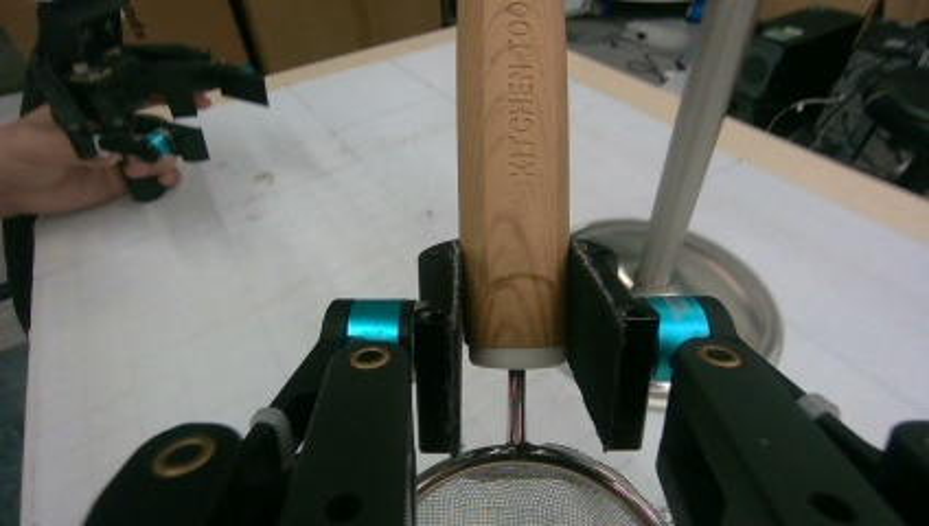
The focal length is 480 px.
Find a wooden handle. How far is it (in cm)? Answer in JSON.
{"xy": [511, 29], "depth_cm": 9.3}
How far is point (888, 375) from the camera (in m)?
0.243
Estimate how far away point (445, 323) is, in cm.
7.4
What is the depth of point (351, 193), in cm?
38.5
